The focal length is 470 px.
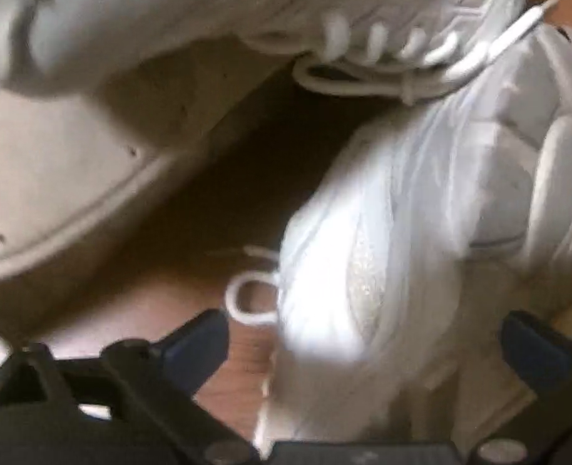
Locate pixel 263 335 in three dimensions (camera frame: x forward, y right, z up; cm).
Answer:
(20.0, -1.1, -4.5)

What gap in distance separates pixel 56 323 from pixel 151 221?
68 millimetres

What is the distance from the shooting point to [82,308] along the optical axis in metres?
0.200

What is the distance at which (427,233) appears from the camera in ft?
0.427

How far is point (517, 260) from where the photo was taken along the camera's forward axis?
126 millimetres

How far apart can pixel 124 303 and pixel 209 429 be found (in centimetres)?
14.5

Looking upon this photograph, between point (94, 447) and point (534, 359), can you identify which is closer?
point (94, 447)

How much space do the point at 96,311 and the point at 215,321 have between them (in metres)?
0.099

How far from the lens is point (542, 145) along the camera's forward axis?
0.417 ft

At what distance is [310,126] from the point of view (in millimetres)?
232

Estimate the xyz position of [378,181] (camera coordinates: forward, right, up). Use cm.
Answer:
(15.9, 3.2, 1.8)

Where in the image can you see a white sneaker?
(421, 218)

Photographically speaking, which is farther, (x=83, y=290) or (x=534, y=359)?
(x=83, y=290)

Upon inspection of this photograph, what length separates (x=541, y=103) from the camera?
0.417 feet

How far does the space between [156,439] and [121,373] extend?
2.5 centimetres

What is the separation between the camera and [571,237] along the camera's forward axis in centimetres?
13.6

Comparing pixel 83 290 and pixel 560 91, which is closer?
pixel 560 91

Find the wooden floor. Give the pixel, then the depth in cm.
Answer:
[122,280], 20.5 cm

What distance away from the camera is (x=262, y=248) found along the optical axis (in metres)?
0.212
